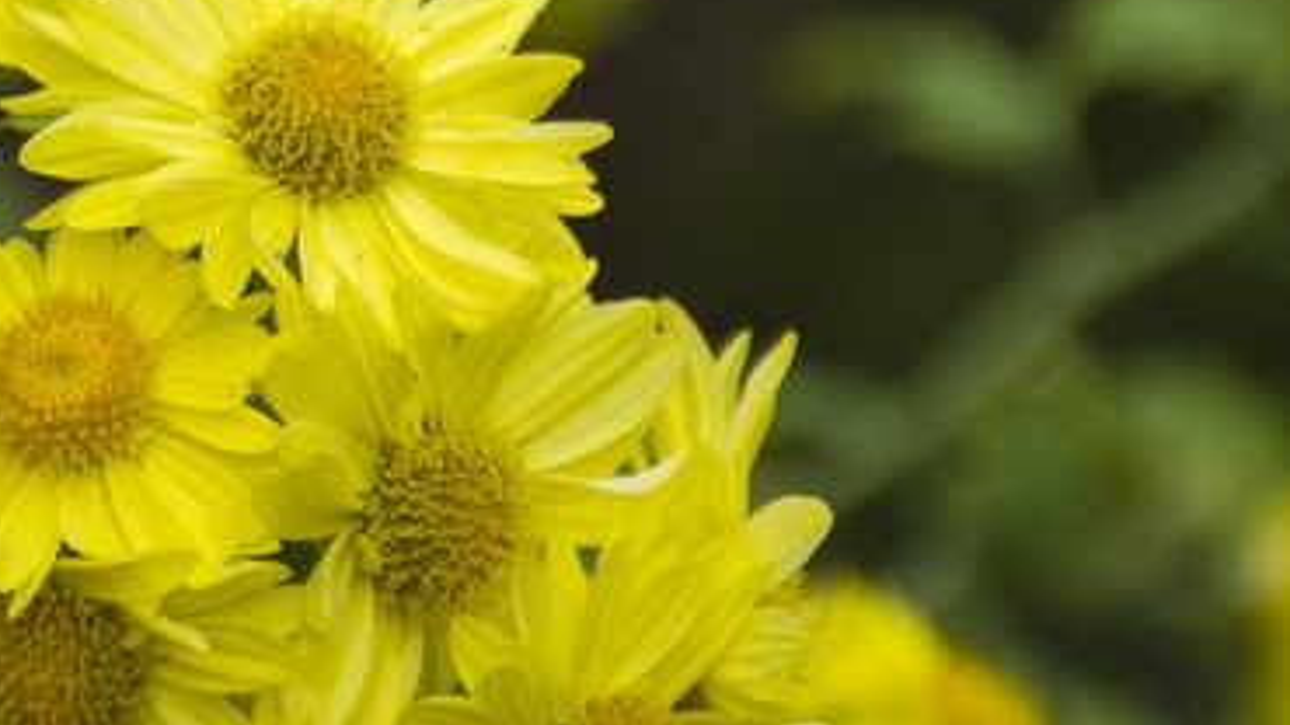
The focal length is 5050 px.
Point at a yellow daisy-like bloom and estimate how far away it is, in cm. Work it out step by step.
Pixel: (305, 106)
Edges: (33, 15), (597, 203)
Size in the image = sqrt((597 - 33)**2 + (203 - 15)**2) = 595 px
Real size ~ 4.7 cm
Distance = focal length * real size / size in the image = 5050 * 4.7 / 595 = 39.9 cm
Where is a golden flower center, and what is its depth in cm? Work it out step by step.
Pixel: (441, 521)
Edges: (423, 615), (454, 433)
Size in the image = sqrt((454 - 423)**2 + (615 - 433)**2) = 185 px
Real size ~ 1.4 cm
Distance = focal length * real size / size in the image = 5050 * 1.4 / 185 = 38.2 cm
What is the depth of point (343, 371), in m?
0.385
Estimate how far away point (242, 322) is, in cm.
38.4
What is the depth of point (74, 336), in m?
0.383
